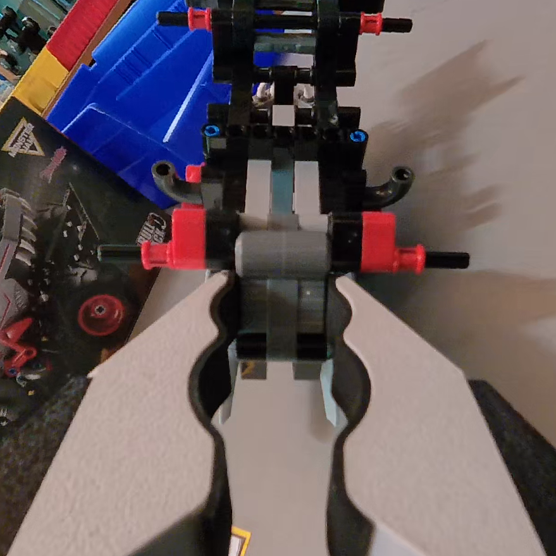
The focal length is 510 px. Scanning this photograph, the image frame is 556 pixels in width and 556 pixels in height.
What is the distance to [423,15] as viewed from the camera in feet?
1.052

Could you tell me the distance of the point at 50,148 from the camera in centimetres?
35.4

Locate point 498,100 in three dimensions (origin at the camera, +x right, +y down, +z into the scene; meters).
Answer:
(0.094, -0.073, 0.227)

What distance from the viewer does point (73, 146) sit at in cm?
36.7

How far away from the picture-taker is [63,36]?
6.330 ft

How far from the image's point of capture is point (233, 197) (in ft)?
0.562

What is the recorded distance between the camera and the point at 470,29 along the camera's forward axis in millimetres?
275

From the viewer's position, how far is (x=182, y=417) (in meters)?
0.085

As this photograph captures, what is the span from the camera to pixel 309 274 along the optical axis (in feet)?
0.428

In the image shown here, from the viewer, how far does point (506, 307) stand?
16.4 cm
